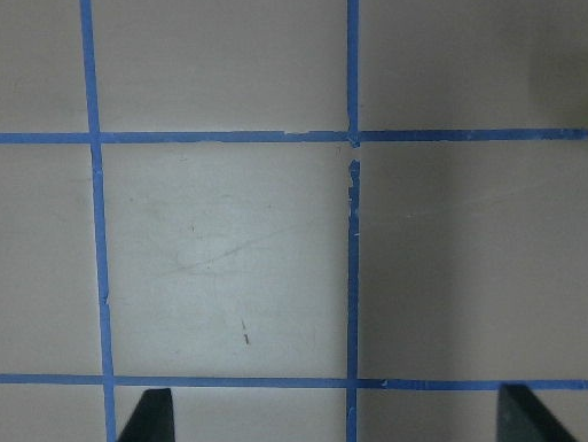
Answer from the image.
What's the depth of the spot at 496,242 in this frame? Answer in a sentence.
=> From the viewpoint of this photo, the spot at 496,242 is 494 mm away.
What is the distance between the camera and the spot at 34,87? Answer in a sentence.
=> The camera is separated from the spot at 34,87 by 485 mm.
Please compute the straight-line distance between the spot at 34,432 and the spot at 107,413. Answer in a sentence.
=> The distance of the spot at 34,432 from the spot at 107,413 is about 79 mm.
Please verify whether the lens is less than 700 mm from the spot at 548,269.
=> yes
